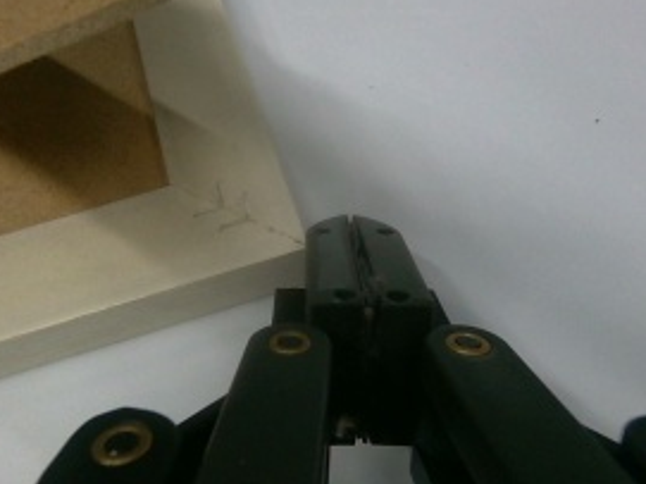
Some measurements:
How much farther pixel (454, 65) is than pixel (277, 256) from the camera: 4.5 cm.
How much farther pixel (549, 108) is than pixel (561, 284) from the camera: 2.1 cm.
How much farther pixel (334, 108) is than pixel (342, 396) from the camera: 5.8 cm.
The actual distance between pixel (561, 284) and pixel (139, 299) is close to 9.2 cm.
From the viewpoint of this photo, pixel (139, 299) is 11.3 cm away.
